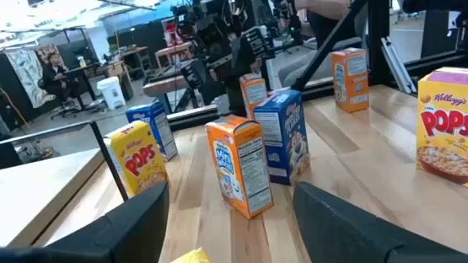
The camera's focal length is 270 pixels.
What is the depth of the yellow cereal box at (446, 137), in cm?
32.1
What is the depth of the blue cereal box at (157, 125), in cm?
57.0
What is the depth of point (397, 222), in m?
0.294
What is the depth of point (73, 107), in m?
4.495
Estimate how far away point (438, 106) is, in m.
0.311
